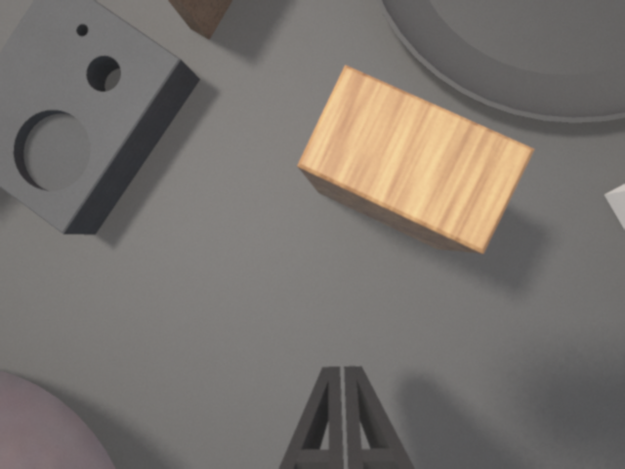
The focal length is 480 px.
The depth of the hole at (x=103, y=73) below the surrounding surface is 1.2 centimeters.
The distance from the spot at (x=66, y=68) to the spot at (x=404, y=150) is 11.9 centimeters.
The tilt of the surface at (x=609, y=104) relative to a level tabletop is 24 deg.
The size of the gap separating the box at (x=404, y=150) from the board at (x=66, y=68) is 5.7 centimeters.
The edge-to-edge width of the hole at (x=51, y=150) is 2.7 centimeters.
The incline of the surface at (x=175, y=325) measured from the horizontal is 0 deg.
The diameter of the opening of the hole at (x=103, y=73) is 1.2 centimeters.
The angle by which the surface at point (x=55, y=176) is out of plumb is 90 deg.
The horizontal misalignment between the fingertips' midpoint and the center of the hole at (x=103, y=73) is 11.8 centimeters.
